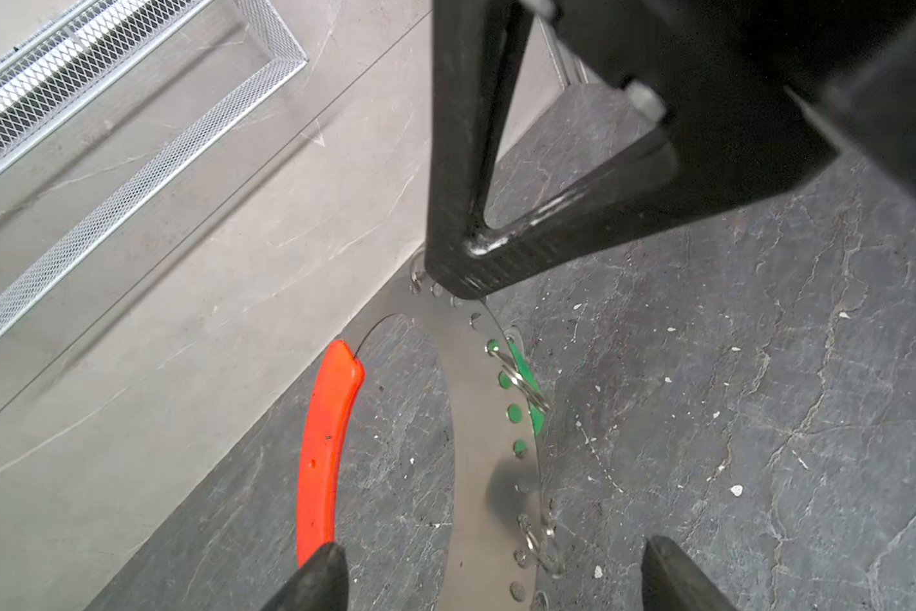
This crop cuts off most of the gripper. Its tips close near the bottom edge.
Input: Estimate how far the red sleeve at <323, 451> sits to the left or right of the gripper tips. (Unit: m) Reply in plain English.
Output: Centering the tool tip on the red sleeve at <323, 451> calls for a sideways translation of 0.06 m left.
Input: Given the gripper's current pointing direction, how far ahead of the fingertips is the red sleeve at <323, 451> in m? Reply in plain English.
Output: Measured along the approach axis, the fingertips are short of the red sleeve at <323, 451> by 0.05 m.
